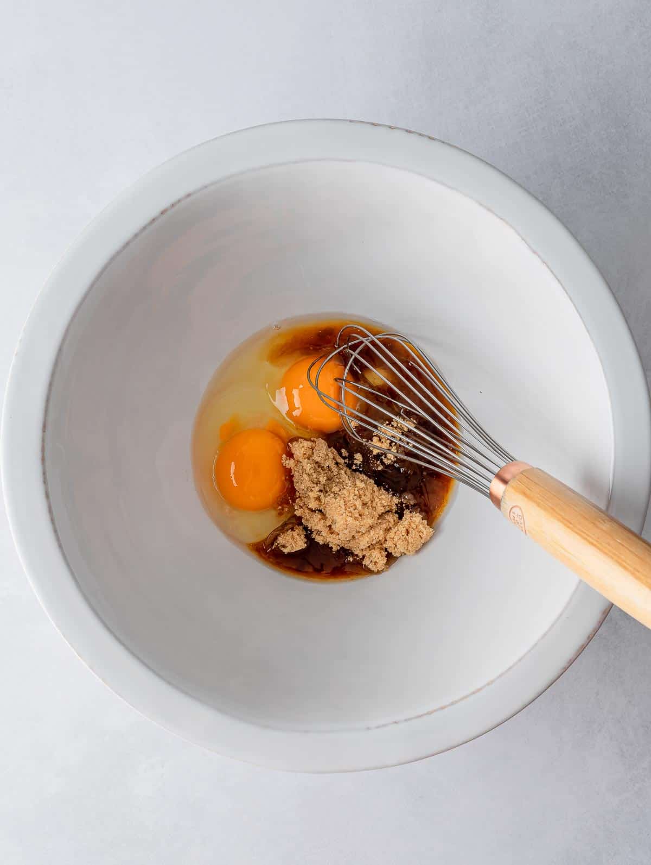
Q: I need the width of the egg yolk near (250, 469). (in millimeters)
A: Approx. 40 millimeters.
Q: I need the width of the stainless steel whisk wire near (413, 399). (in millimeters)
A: Approx. 48 millimeters.
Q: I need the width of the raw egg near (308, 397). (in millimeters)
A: Approx. 37 millimeters.
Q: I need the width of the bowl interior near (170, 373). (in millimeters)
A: Approx. 243 millimeters.
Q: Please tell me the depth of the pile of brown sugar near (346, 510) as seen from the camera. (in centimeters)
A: Approx. 44.3 centimeters.
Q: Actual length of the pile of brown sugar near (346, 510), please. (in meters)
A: Approx. 0.075 meters.
